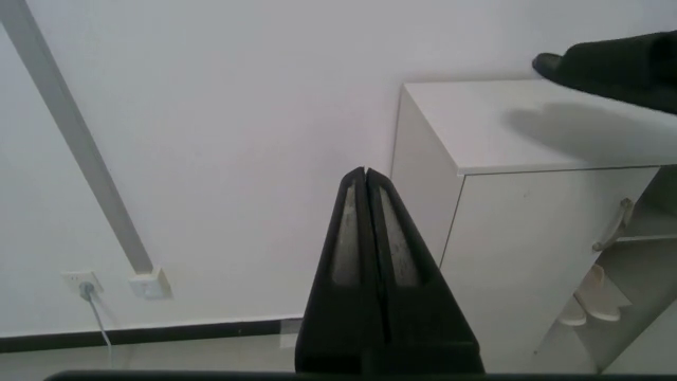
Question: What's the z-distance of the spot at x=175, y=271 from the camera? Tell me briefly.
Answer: I'd estimate 87.8 centimeters.

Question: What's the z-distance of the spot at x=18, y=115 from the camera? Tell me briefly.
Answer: I'd estimate 60.6 centimeters.

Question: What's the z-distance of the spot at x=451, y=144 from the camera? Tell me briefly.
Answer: I'd estimate 44.4 centimeters.

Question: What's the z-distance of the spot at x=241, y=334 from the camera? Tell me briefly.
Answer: I'd estimate 105.9 centimeters.

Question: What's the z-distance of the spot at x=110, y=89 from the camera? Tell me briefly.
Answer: I'd estimate 59.2 centimeters.

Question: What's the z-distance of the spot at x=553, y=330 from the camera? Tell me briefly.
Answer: I'd estimate 94.8 centimeters.

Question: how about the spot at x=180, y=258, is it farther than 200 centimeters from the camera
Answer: No

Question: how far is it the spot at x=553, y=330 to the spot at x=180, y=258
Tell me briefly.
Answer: Looks like 100.8 centimeters.

